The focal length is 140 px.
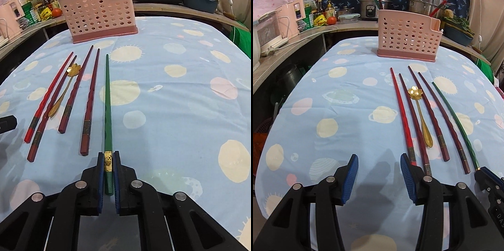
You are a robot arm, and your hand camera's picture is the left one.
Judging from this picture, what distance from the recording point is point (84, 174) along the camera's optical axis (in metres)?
0.086

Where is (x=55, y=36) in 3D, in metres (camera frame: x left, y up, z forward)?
(0.282, 0.373, 0.452)

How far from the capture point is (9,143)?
0.151 metres

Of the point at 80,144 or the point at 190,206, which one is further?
the point at 80,144

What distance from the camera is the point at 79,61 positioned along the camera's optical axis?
251 millimetres

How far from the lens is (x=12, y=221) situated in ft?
0.122

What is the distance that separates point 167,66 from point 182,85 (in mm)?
50

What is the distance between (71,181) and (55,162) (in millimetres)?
29

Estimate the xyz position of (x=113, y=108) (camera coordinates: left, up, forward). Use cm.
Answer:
(1.4, 2.0, 16.5)

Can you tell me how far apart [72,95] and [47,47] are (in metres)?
0.336

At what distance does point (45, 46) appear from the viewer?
0.386 m

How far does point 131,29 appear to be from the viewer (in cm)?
30.5

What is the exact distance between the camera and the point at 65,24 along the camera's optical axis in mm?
580

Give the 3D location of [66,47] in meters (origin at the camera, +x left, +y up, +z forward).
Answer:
(0.156, 0.213, 0.319)

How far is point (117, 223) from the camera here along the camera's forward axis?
93mm

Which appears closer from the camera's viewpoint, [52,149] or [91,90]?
[52,149]

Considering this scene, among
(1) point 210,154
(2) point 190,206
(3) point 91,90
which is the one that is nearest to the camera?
(2) point 190,206

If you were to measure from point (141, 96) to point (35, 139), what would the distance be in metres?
0.140

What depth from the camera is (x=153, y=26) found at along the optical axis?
0.341m

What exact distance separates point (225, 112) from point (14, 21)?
3.153ft

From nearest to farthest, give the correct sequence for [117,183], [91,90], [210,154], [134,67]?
[117,183] → [210,154] → [91,90] → [134,67]

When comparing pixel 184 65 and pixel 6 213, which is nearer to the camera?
pixel 6 213

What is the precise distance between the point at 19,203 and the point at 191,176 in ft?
0.569
